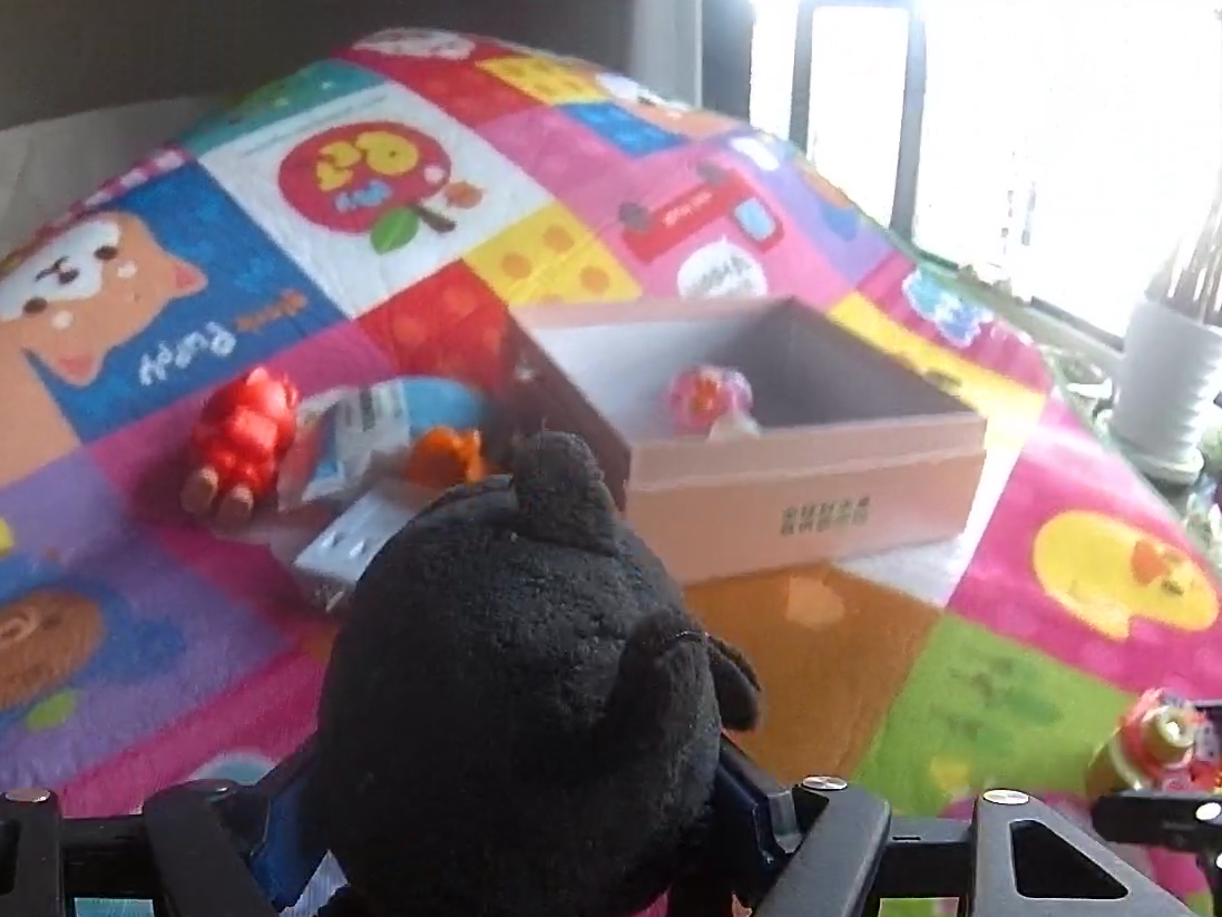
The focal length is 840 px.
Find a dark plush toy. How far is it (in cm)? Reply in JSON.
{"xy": [524, 710], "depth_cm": 10.4}
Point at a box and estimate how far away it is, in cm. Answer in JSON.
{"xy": [864, 458], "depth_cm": 34.4}
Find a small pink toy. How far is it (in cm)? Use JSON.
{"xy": [710, 398], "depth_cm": 45.4}
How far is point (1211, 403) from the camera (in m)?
1.458
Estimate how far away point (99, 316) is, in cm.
45.3
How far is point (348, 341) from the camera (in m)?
0.508
